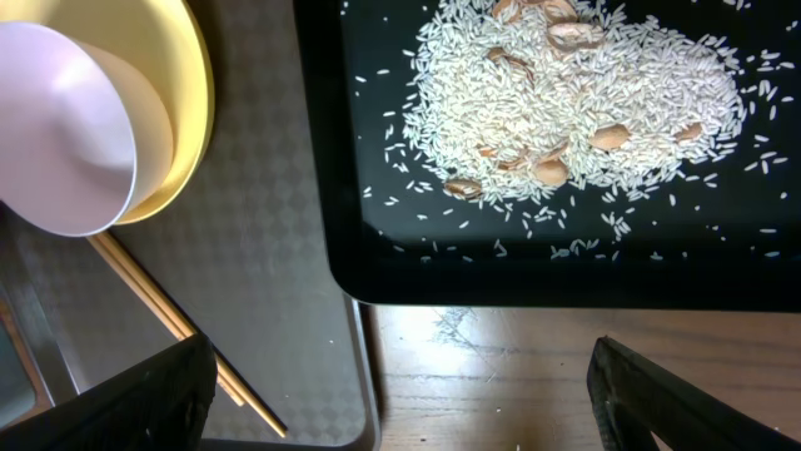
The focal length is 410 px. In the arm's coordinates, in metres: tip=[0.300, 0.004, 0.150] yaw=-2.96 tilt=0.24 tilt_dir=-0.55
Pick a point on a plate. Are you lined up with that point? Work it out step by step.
Plate: at (145, 30)
Where the gripper would land: (445, 212)
Error right in the image ≈ -0.186 m
Error up in the image ≈ 0.107 m
Image right, in the arm's axes = (cos(yaw), sin(yaw)) = (cos(-2.96), sin(-2.96)) = (-0.984, -0.181)
Image up, in the arm's axes = (-sin(yaw), cos(yaw)) = (0.181, -0.984)
Move = error right × image right + error up × image up = -0.186 × (-0.984, -0.181) + 0.107 × (0.181, -0.984) = (0.202, -0.072) m
Target = tip + move = (0.300, 0.004) + (0.202, -0.072) = (0.502, -0.068) m
Length of the move = √(0.202² + (-0.072)²) = 0.214 m
Lined up (within 0.02 m)? 0.214 ≥ 0.02, so no
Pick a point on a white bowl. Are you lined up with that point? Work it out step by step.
White bowl: at (84, 119)
Where the gripper would land: (445, 212)
Error right in the image ≈ -0.243 m
Error up in the image ≈ 0.054 m
Image right, in the arm's axes = (cos(yaw), sin(yaw)) = (cos(-2.96), sin(-2.96)) = (-0.984, -0.181)
Image up, in the arm's axes = (-sin(yaw), cos(yaw)) = (0.181, -0.984)
Move = error right × image right + error up × image up = -0.243 × (-0.984, -0.181) + 0.054 × (0.181, -0.984) = (0.249, -0.009) m
Target = tip + move = (0.300, 0.004) + (0.249, -0.009) = (0.549, -0.005) m
Length of the move = √(0.249² + (-0.009)²) = 0.249 m
Lined up (within 0.02 m)? 0.249 ≥ 0.02, so no
